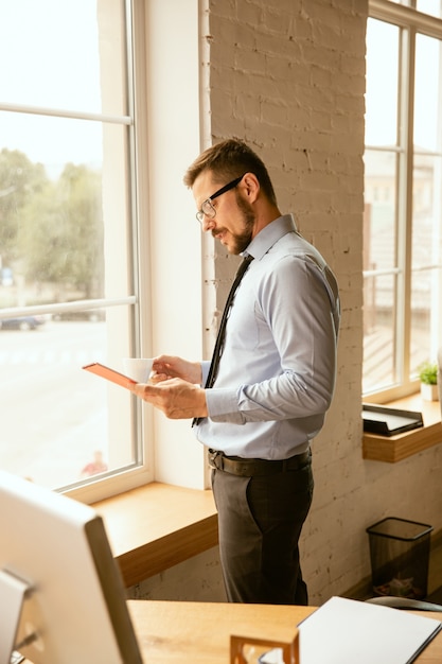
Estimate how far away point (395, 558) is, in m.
3.56
